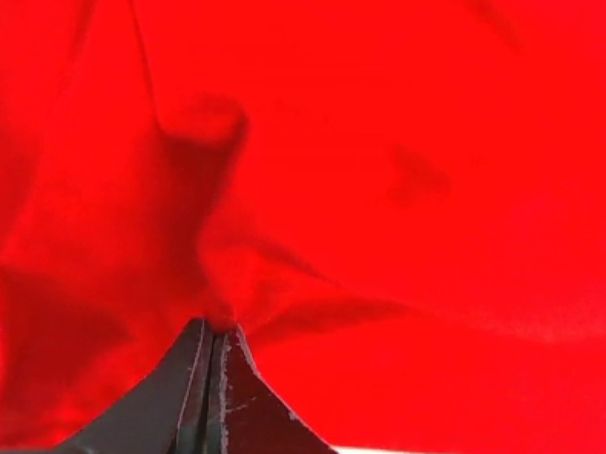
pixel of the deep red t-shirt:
(391, 137)
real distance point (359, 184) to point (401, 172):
12 millimeters.
